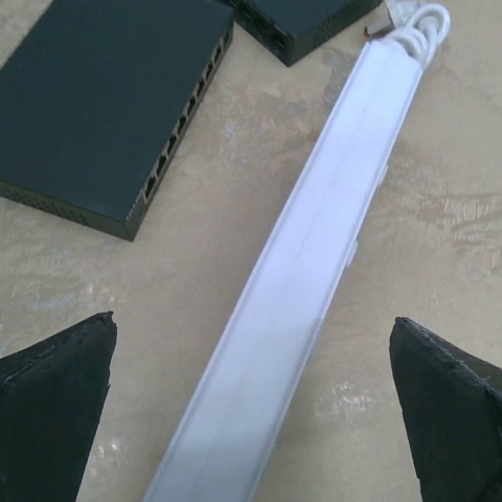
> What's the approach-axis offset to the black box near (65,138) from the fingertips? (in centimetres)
11.7 centimeters
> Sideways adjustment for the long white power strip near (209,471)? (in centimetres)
1.2 centimeters left
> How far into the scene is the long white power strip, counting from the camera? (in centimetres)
13.2 centimeters
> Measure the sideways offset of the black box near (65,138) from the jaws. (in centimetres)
10.0 centimeters left
